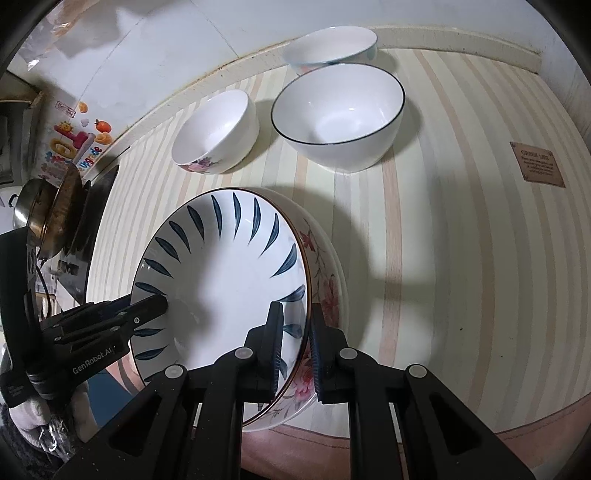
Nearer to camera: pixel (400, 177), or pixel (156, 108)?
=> pixel (400, 177)
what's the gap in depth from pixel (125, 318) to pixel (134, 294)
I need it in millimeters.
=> 36 mm
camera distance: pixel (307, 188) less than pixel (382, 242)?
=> no
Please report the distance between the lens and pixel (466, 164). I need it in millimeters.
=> 152 mm
